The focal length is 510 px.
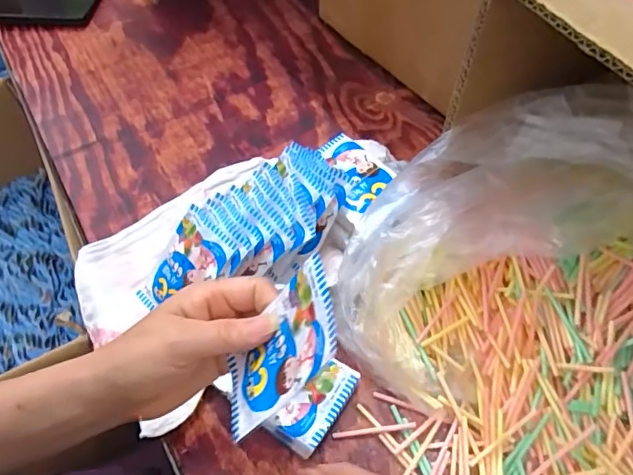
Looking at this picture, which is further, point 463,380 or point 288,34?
point 288,34

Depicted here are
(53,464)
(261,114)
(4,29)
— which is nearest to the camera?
(53,464)

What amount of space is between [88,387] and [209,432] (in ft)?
0.42

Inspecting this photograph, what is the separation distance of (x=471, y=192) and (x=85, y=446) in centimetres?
44.0

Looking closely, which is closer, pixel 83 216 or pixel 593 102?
pixel 593 102

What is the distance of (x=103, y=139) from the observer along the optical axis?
0.57 m

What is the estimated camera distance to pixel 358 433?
1.301 feet

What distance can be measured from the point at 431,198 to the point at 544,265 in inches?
4.12

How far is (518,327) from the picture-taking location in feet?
1.33

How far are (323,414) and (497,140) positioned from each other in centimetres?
24.9

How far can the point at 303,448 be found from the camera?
0.38 m

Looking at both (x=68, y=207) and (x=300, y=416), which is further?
(x=68, y=207)

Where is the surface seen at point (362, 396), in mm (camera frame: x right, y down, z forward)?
(37, 128, 415)

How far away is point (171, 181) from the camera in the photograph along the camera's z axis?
21.14 inches

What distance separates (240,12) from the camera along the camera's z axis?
2.267 ft

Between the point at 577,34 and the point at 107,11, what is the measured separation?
634 mm

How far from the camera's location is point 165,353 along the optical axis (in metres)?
0.29

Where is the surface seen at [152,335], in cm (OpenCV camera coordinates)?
(-9.6, 5.7, 29.8)

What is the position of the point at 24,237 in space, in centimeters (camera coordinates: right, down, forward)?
(-43.4, 0.0, 75.3)

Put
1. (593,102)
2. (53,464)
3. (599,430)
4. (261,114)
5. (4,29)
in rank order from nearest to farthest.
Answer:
(599,430), (593,102), (53,464), (261,114), (4,29)

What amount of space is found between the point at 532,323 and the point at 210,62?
47.6 centimetres

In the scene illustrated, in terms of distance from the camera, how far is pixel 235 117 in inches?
23.11

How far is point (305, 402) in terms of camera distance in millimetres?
401
